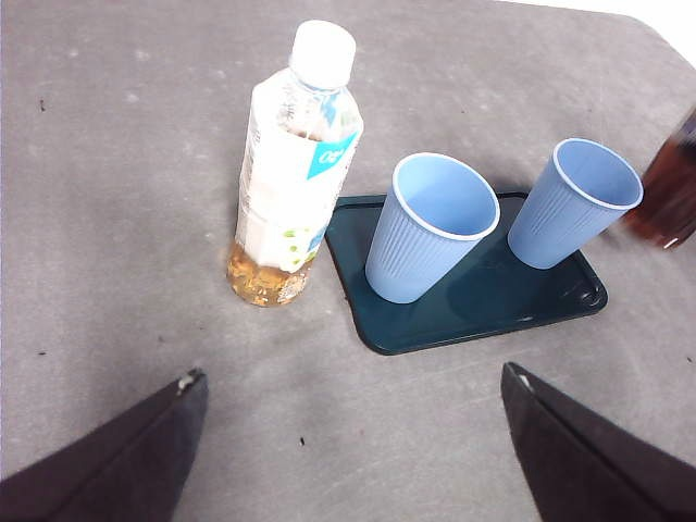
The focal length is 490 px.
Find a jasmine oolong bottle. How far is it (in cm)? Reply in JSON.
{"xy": [293, 174], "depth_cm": 26.7}
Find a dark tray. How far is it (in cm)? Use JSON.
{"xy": [477, 299], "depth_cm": 44.4}
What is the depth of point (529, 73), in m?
0.722
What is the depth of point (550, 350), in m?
0.440
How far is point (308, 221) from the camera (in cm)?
30.3
